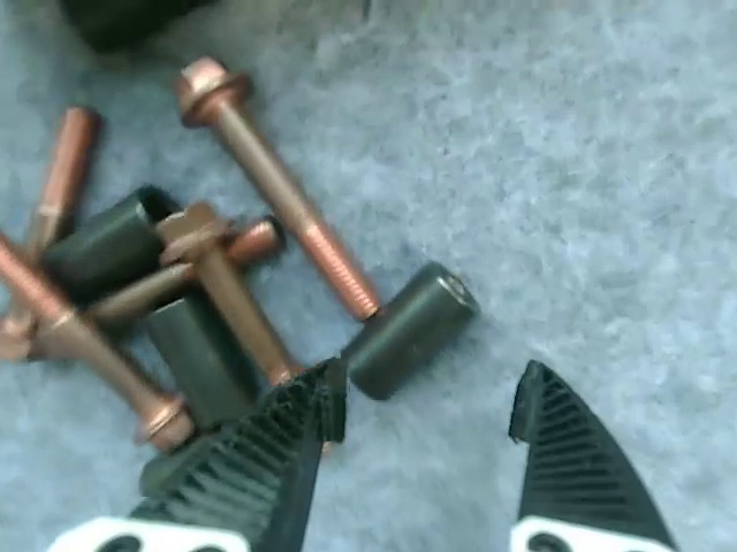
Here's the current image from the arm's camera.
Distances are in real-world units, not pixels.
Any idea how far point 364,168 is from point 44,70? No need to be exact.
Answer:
10 centimetres
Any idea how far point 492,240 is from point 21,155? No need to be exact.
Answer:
14 centimetres
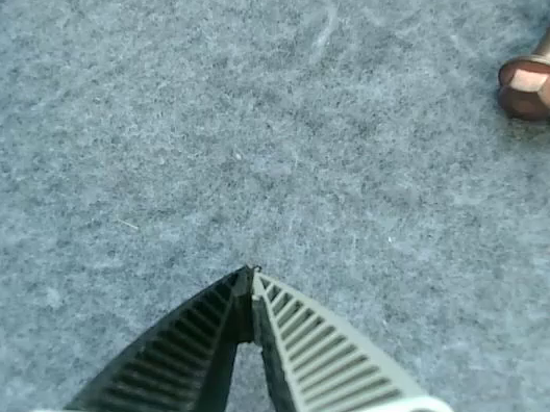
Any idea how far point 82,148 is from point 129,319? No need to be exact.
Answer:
6 centimetres
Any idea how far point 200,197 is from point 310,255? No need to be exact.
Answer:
4 centimetres
